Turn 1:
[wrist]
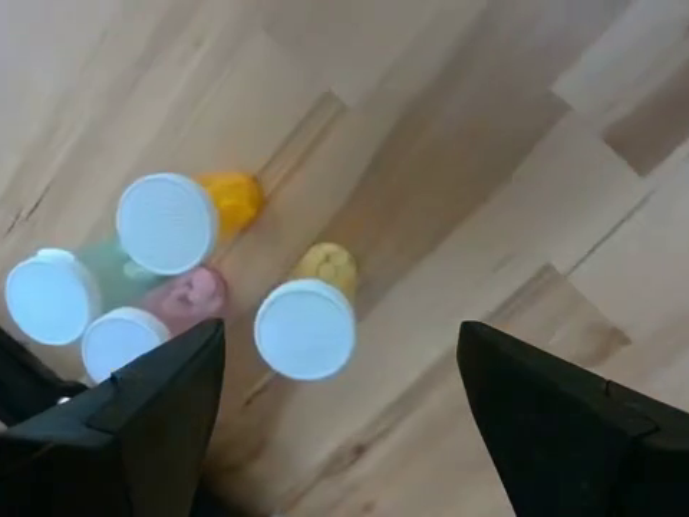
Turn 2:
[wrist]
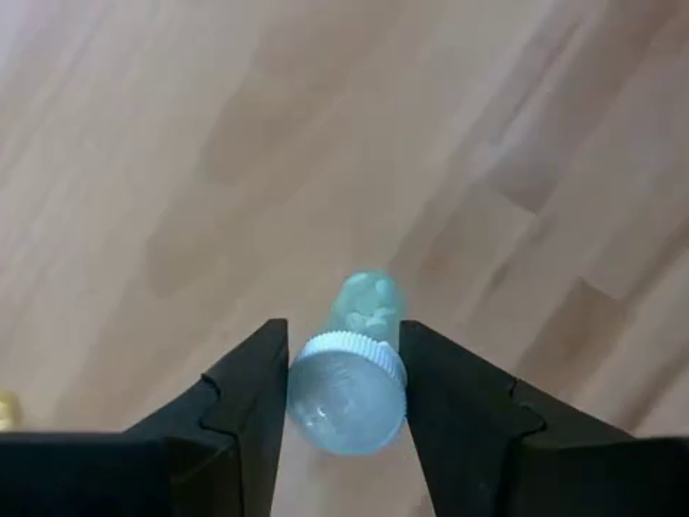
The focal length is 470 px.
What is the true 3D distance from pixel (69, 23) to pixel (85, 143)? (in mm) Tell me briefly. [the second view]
Around 43 mm.
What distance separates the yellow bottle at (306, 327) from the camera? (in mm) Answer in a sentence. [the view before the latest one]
The depth is 123 mm.
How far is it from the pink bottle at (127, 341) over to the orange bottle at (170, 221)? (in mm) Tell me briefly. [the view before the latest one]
roughly 38 mm
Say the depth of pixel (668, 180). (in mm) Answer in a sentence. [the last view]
It's 294 mm away.
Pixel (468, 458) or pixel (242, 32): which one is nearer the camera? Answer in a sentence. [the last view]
Pretty sure it's pixel (468, 458).
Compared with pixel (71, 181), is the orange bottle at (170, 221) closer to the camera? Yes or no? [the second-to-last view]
Yes
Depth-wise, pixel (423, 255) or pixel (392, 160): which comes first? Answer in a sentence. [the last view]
Pixel (392, 160) is nearer the lens.
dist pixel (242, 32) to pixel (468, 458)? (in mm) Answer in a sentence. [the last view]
I get 147 mm.
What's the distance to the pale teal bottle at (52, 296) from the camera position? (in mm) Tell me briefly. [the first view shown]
Close to 126 mm.
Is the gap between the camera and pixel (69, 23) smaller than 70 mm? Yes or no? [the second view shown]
No
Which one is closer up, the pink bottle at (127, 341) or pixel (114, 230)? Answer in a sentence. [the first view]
The nearer one is the pink bottle at (127, 341).
